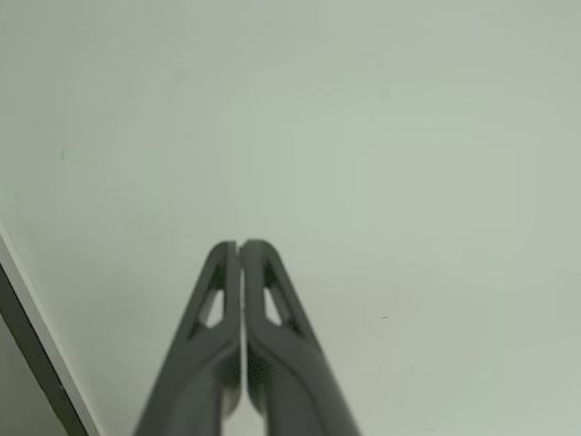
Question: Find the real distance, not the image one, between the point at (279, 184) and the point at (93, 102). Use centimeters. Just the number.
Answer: 25.3

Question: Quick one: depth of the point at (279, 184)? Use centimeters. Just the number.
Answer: 68.3

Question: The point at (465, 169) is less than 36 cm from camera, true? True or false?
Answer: False

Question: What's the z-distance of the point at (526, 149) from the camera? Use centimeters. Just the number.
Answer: 66.6

